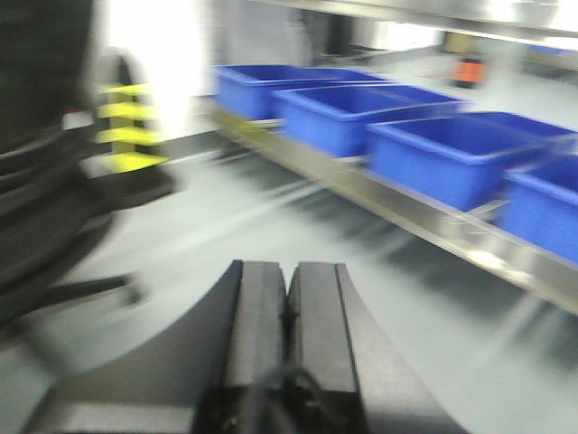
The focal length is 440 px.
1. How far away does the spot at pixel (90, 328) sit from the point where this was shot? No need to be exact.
It's roughly 136 cm from the lens.
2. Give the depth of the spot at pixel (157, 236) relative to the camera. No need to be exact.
Estimated at 181 cm.
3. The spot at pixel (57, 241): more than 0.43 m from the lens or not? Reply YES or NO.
YES
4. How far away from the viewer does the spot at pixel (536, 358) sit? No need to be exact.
I'd say 129 cm.
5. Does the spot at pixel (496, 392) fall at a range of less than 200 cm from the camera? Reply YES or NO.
YES
